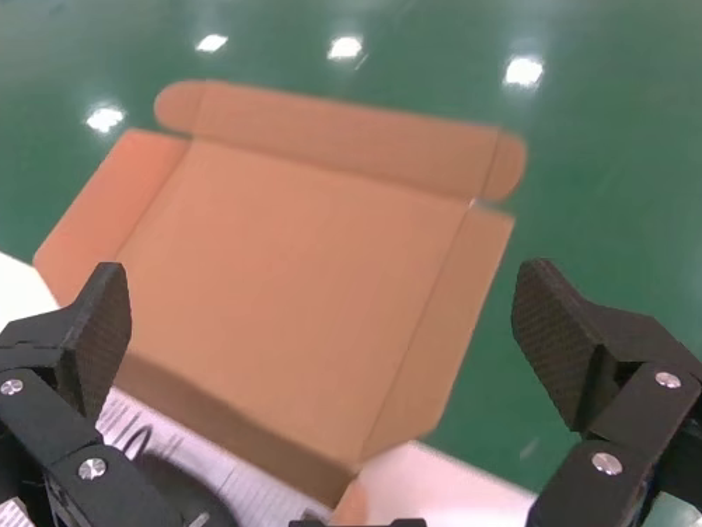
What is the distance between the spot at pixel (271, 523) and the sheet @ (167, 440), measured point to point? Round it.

0.10 m

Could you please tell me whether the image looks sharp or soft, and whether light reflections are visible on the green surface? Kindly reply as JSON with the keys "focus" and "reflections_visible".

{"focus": "soft", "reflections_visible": true}

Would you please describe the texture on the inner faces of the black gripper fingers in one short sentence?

The inner faces have a fine, textured grid-like pattern.

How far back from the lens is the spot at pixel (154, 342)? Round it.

0.40 m

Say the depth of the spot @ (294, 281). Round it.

0.41 m

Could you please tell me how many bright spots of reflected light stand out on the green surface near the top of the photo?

Four bright spots.

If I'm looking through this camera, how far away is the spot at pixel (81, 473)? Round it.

0.08 m

